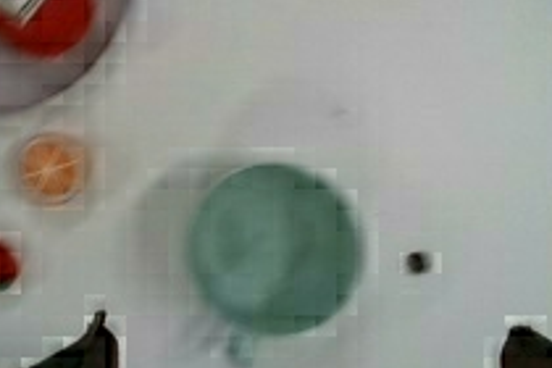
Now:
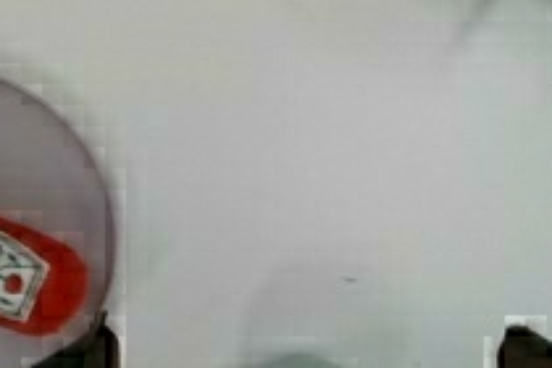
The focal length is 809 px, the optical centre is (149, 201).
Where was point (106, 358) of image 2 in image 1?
on the gripper
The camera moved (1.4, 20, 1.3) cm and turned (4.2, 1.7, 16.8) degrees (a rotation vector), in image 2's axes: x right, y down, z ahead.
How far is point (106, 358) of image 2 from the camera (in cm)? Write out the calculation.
Same point in image 1: it moves with the camera, so can't triangulate
Estimated depth ≈ 13.9 cm
